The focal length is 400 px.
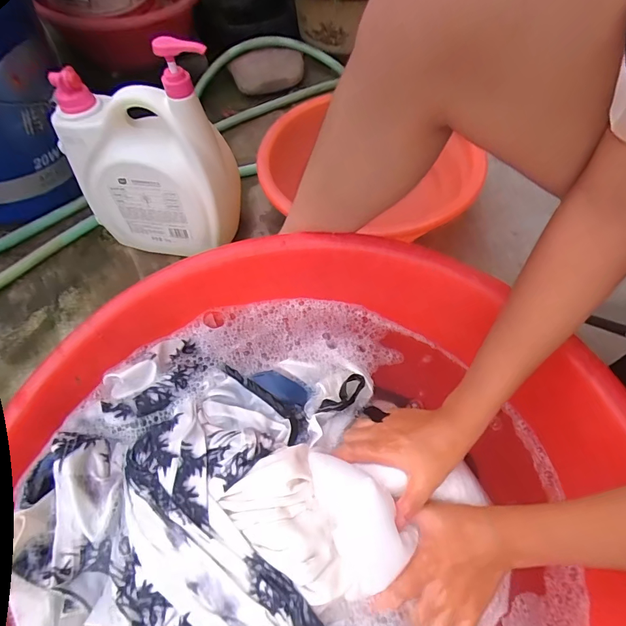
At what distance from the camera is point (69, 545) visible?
0.34 metres

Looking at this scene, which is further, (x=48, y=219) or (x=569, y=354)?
(x=48, y=219)

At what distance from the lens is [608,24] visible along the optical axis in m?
0.23

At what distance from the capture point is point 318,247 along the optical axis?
18.31 inches

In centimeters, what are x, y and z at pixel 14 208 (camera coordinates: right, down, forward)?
(-56.0, -19.7, 75.0)

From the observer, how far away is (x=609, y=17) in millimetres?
225

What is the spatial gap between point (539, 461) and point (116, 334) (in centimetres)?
46.5

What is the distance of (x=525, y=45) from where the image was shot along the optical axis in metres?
0.23

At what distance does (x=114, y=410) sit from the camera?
409 millimetres

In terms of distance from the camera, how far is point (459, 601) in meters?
0.33

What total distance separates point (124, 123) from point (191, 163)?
0.12m

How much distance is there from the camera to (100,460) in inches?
15.09

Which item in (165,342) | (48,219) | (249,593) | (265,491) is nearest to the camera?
(249,593)

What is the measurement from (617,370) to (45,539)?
58.1cm

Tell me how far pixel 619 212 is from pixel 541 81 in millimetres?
103

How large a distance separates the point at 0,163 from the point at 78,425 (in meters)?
0.55

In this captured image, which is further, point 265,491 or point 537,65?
point 265,491

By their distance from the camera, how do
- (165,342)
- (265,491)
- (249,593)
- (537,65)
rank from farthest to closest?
1. (165,342)
2. (265,491)
3. (249,593)
4. (537,65)

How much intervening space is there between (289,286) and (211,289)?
0.307 ft

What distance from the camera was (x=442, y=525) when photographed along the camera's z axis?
0.35 metres

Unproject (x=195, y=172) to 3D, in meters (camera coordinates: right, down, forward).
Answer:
(-0.177, -0.212, 0.601)

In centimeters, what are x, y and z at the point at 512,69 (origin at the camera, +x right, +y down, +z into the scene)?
(12.0, -14.6, 23.9)

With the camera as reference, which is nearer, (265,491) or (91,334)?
(265,491)
